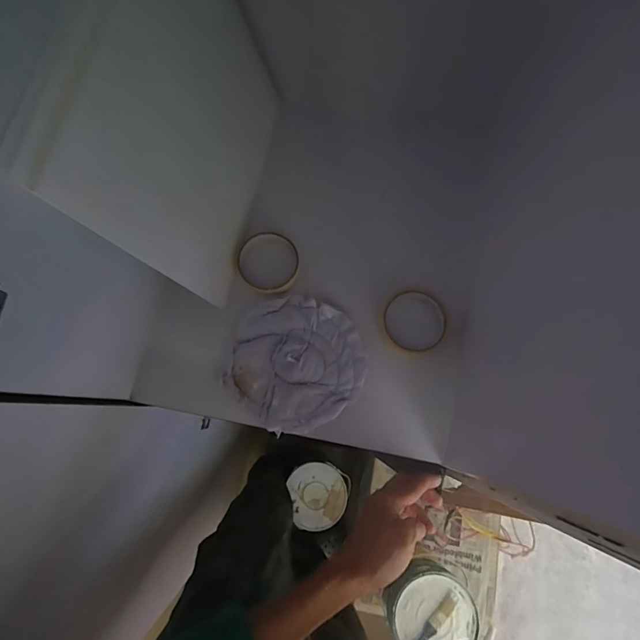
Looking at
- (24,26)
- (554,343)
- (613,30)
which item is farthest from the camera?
(554,343)

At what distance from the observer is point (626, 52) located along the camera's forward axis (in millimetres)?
424

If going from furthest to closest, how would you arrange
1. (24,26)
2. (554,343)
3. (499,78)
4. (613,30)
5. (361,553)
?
(554,343) > (499,78) > (613,30) > (361,553) > (24,26)

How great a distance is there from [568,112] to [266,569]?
80.2 cm

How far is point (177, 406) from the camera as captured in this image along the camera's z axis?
0.57m

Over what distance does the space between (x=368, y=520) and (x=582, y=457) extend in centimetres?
35.0

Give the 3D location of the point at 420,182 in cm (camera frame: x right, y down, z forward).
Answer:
(16.0, -21.9, 59.7)

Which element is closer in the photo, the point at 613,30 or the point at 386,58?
the point at 613,30

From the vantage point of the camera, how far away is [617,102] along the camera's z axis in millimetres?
453

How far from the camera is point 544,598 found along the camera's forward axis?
1251mm

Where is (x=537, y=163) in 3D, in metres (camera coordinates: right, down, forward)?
(0.308, -0.222, 0.530)

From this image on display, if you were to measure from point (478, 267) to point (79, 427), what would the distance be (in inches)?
22.78

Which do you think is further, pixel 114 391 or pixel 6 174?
pixel 114 391

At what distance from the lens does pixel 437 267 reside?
626mm

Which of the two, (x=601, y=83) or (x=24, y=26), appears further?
(x=601, y=83)

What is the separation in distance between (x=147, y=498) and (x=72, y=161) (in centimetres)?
50.9

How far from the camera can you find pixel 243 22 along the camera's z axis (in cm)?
47.1

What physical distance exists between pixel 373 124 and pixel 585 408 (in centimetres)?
51.5

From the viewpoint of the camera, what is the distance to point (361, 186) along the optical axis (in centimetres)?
60.2

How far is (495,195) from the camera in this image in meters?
0.57

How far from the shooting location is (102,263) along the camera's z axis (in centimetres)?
39.4

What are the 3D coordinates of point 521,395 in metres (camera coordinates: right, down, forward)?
(0.318, 0.120, 0.591)

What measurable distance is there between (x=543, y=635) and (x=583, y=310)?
1.30 metres
